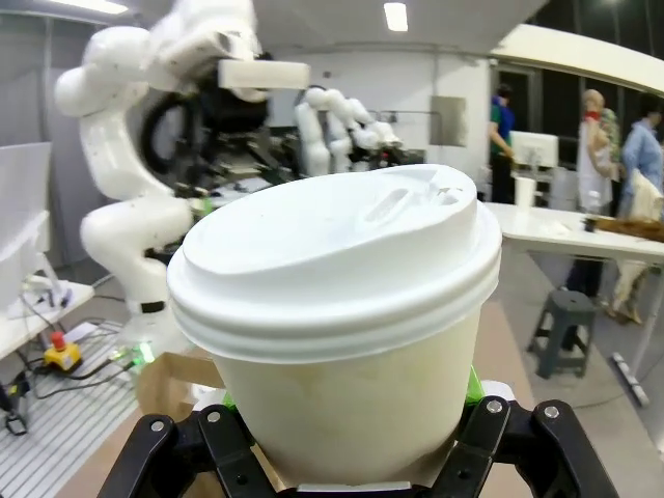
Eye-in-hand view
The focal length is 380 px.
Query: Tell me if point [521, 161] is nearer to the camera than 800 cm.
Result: yes
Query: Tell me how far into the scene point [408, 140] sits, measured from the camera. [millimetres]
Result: roughly 6002 mm
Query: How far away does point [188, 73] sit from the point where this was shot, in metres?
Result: roughly 0.336 m
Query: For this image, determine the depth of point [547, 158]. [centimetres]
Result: roughly 414.9 cm
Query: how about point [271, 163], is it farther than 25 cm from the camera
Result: yes
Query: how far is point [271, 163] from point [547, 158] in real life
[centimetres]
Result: roughly 482.7 cm
